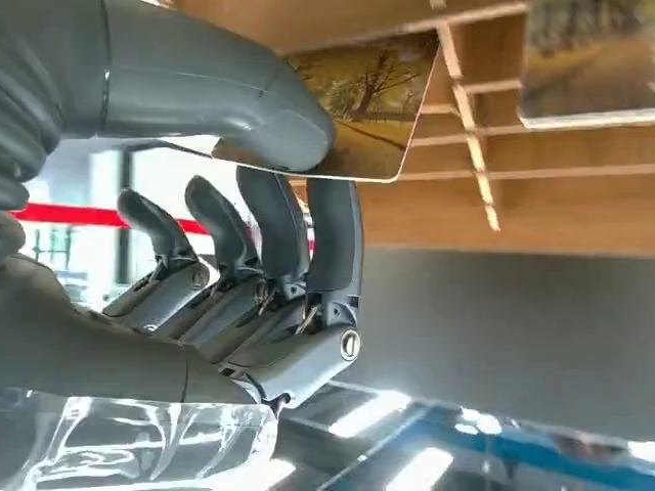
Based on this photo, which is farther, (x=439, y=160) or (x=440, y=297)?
(x=440, y=297)

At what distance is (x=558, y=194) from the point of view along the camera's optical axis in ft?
0.726

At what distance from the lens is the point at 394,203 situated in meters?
0.261

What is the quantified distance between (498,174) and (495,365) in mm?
147

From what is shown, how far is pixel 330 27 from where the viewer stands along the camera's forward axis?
0.148 meters

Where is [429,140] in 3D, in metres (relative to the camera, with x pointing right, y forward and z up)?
(0.041, 0.180, 0.043)

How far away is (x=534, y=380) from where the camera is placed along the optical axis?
26.8 centimetres

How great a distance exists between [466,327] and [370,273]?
7.9 centimetres

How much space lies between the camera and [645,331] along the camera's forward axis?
0.821 ft

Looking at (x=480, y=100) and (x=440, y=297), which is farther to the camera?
(x=440, y=297)

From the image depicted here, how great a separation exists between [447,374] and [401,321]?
0.155 ft

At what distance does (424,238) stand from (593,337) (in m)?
0.119

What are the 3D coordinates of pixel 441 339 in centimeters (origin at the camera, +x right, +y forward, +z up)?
(7.8, 30.1, -6.4)

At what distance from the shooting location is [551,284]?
0.279 m

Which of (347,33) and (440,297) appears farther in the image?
(440,297)

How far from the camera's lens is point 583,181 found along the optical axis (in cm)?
21.7

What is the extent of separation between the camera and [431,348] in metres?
0.302
